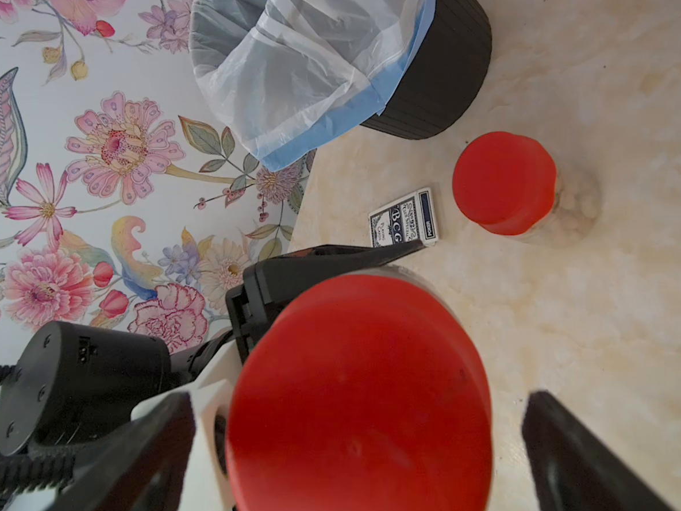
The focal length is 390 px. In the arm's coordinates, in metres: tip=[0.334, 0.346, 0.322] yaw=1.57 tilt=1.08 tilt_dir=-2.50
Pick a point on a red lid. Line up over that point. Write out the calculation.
Red lid: at (357, 409)
Spot straight below the gripper: (359, 421)
Gap right in the picture ≈ 0.005 m
Gap up in the picture ≈ 0.003 m
Picture right, in the arm's axes = (cos(yaw), sin(yaw)) = (cos(1.57), sin(1.57)) = (0.001, 1.000)
Picture up, in the arm's axes = (-sin(yaw), cos(yaw)) = (-1.000, 0.001)
Move = gap right × picture right + gap up × picture up = 0.005 × (0.001, 1.000) + 0.003 × (-1.000, 0.001) = (-0.003, 0.005) m
New position = tip + move = (0.334, 0.346) + (-0.003, 0.005) = (0.331, 0.351) m
Distance to move = √((-0.003)² + 0.005²) = 0.006 m
Already lined up (within 0.02 m)? 0.006 < 0.02, so yes
